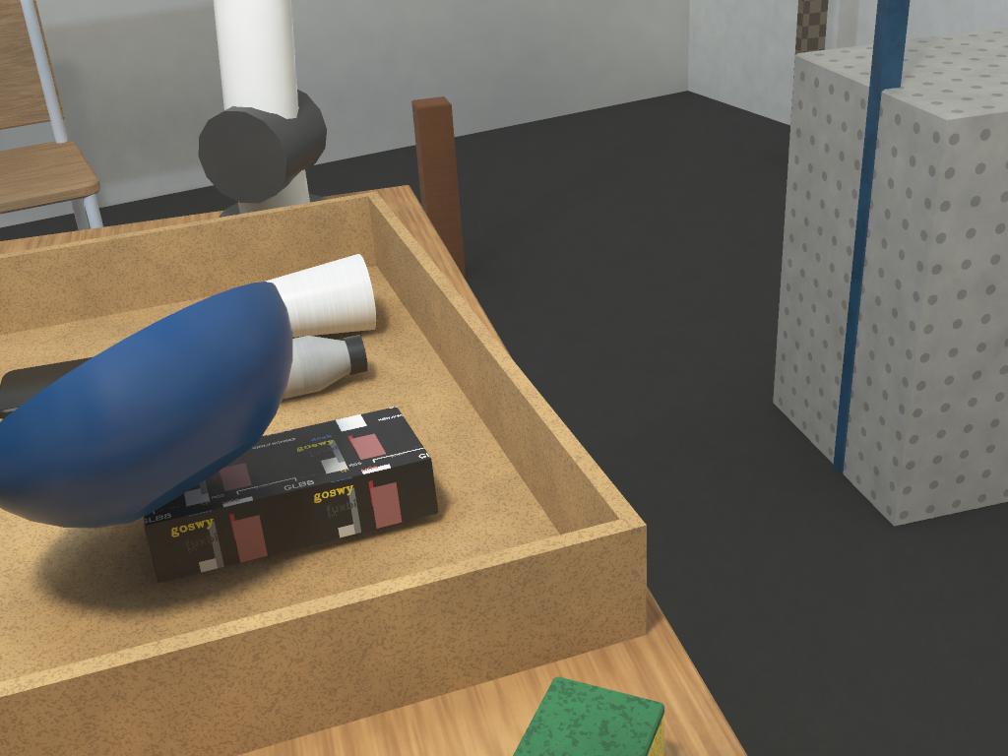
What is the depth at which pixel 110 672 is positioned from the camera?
52.1 cm

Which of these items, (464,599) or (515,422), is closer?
(464,599)

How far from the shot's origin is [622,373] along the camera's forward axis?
2520 millimetres

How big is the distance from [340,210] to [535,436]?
17.73 inches

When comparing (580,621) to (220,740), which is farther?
(580,621)

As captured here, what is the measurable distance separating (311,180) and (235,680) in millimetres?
3463

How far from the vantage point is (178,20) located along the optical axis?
11.873ft

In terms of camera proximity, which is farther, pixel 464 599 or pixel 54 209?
pixel 54 209

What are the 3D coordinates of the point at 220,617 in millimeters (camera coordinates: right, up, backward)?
(-165, -140, -658)

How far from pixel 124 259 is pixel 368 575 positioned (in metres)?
0.49

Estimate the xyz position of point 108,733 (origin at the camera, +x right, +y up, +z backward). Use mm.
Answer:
(-188, -169, -535)

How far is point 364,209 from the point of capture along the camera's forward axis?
3.570 feet

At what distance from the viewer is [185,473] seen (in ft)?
1.97

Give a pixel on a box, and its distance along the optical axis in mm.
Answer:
[296, 494], 685 mm

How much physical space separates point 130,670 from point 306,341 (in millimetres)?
388

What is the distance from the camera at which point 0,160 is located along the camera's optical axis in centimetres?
266.0

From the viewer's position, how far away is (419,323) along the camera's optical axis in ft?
3.21

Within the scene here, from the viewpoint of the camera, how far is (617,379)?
249.7 cm
